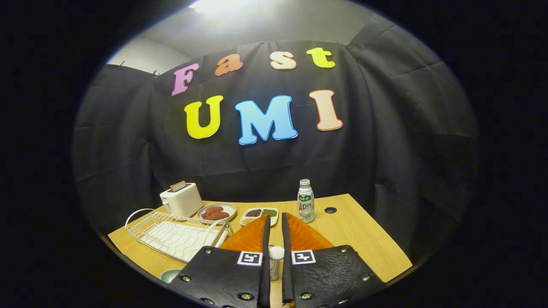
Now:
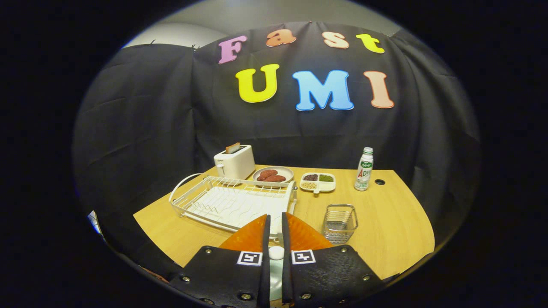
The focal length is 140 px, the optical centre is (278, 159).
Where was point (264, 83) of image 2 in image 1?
[209, 117]
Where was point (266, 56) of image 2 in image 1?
[213, 87]
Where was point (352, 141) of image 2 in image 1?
[299, 171]
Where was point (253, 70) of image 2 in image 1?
[200, 103]
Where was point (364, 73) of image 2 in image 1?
[310, 94]
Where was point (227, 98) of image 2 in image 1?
[177, 133]
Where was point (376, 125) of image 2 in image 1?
[325, 149]
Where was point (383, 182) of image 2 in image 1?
[335, 209]
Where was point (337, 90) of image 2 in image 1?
[279, 119]
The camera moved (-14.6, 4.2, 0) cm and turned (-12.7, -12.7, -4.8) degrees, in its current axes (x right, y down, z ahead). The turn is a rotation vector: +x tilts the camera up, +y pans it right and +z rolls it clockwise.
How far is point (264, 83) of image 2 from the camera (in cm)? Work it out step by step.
In image 1: (209, 117)
Lens distortion: too large to triangulate
Depth by eye ≈ 75.5 cm
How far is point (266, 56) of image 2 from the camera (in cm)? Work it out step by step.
In image 1: (213, 87)
Lens distortion: too large to triangulate
Depth by eye ≈ 67.9 cm
